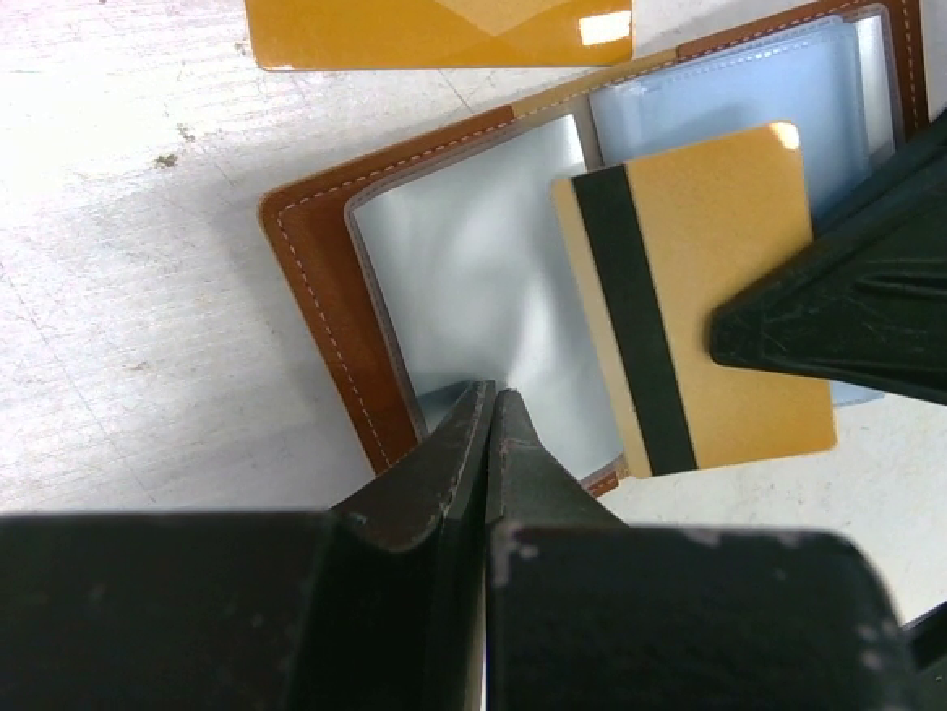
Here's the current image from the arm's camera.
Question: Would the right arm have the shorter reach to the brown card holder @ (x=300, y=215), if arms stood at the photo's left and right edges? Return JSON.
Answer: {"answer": "no"}

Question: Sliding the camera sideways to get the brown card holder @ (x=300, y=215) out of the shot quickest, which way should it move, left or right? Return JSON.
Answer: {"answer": "right"}

